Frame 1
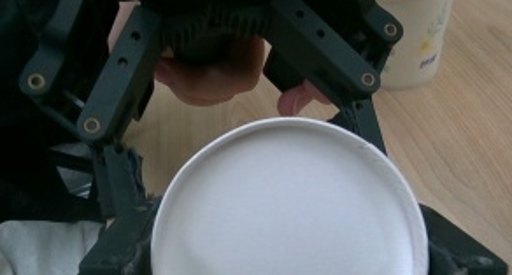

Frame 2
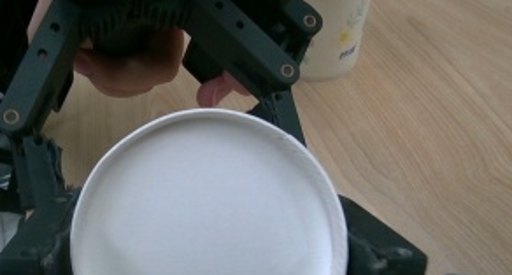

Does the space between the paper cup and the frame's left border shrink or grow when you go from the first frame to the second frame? shrink
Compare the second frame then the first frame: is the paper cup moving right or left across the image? right
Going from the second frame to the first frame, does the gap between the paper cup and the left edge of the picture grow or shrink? grow
